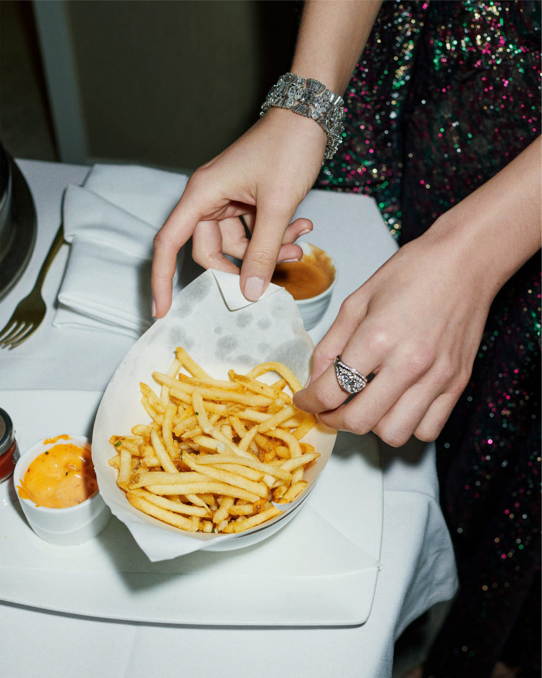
* **distance from camera to the spot at pixel (471,217) (cm):** 53.2
* **dist the parchment paper liner at pixel (216,352) to the silver bracelet at pixel (310,106) (cm):** 19.2
* **depth reading for the basket of fries (cm):** 54.5
* **the parchment paper liner z-depth (cm):** 61.0
* **Euclidean distance the white serving bowl at pixel (62,518) to the basket of fries at pixel (211,424) (cm):** 10.9
* **closer: the white serving bowl at pixel (62,518) or the silver bracelet at pixel (310,106):** white serving bowl
* **the spot at pixel (284,200) camera depth (cm):** 59.7
* **the folded white napkin at pixel (113,246) behind the spot at pixel (45,567) (depth) (cm):** 18.5
